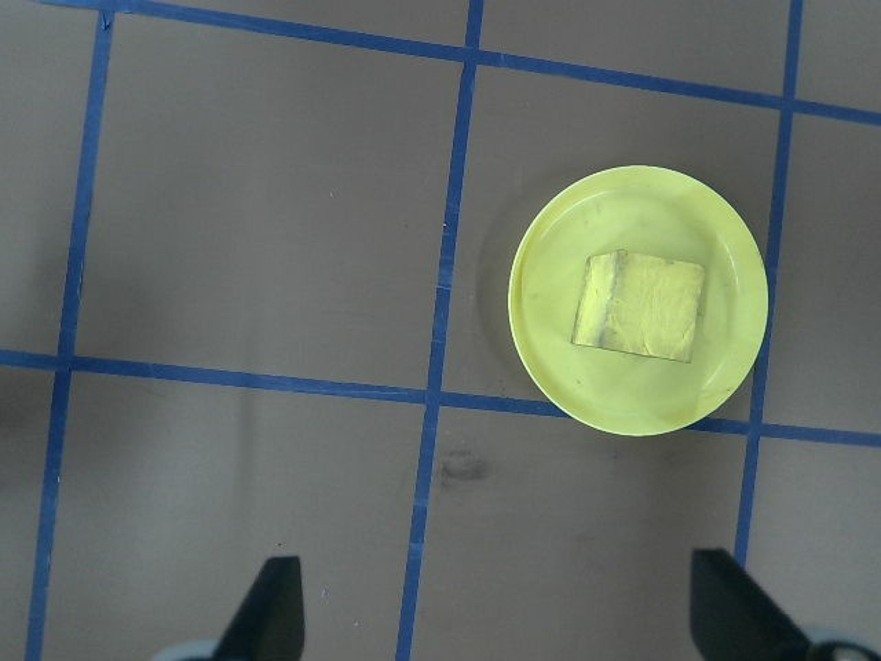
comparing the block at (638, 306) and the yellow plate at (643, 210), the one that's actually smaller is the block.
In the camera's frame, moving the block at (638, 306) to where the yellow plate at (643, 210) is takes 22 millimeters to the right, 70 millimeters up and 60 millimeters forward.
